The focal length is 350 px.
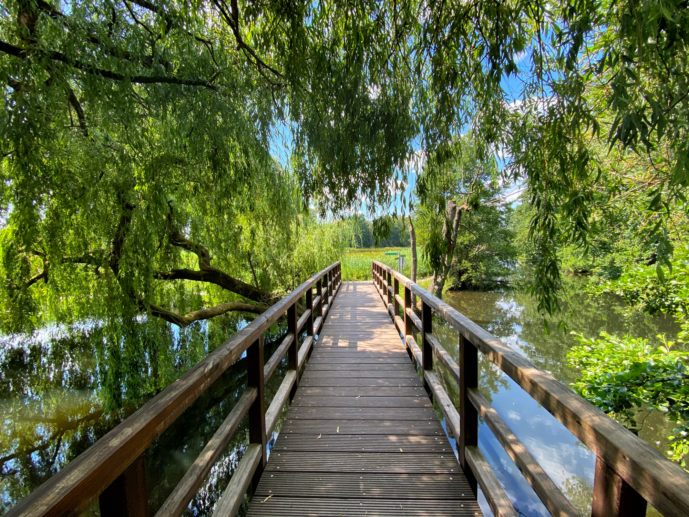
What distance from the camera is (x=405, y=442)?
2033 mm

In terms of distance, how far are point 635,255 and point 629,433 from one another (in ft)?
14.1

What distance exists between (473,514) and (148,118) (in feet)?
11.0

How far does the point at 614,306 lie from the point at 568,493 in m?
8.62

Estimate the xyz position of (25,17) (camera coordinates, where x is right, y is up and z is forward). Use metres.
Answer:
(-1.83, 1.38, 1.98)

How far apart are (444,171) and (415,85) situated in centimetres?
62

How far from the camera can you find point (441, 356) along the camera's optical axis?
7.39 feet

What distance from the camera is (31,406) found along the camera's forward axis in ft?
15.6

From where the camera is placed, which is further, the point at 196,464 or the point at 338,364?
the point at 338,364

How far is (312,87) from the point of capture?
2225mm

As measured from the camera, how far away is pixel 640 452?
0.69 metres

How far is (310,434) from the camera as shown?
2160mm

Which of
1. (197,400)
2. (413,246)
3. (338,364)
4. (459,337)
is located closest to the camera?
(459,337)

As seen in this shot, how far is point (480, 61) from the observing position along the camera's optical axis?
1866 millimetres

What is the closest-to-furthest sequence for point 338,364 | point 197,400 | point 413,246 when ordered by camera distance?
point 338,364
point 197,400
point 413,246

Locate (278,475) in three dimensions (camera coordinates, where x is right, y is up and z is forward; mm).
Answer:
(-339, -1111, 1766)

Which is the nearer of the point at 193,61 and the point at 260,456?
the point at 260,456

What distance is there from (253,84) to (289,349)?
2.06 metres

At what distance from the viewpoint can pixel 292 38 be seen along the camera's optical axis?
1974 mm

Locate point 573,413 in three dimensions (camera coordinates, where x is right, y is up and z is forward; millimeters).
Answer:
(578, -391, 871)

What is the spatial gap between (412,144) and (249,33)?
1.63 m

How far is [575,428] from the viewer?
867 mm

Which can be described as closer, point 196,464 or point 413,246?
point 196,464
